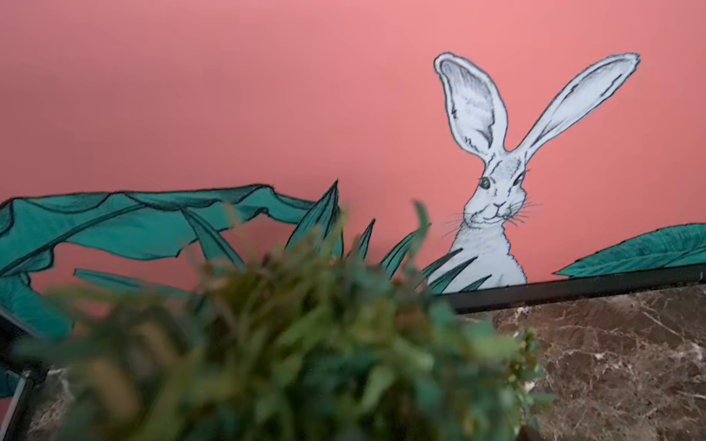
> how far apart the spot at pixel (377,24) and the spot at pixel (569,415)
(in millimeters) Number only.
397
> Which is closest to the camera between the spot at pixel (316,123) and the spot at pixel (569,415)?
spot at pixel (316,123)
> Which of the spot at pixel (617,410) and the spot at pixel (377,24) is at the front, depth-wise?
spot at pixel (377,24)
